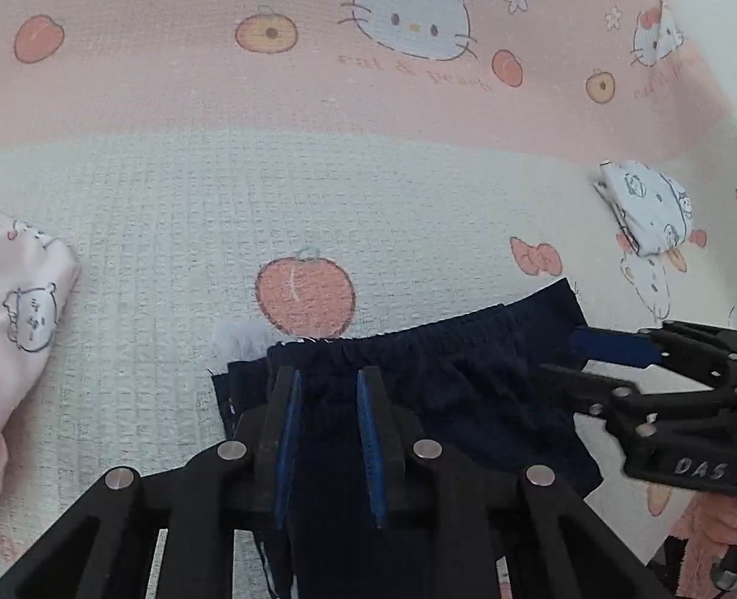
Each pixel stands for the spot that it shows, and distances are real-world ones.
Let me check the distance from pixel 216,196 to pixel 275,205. 44 mm.
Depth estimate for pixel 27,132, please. 210 mm.
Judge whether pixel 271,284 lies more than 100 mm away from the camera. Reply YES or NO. YES.
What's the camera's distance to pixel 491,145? 388 mm.
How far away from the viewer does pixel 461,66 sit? 454 mm.
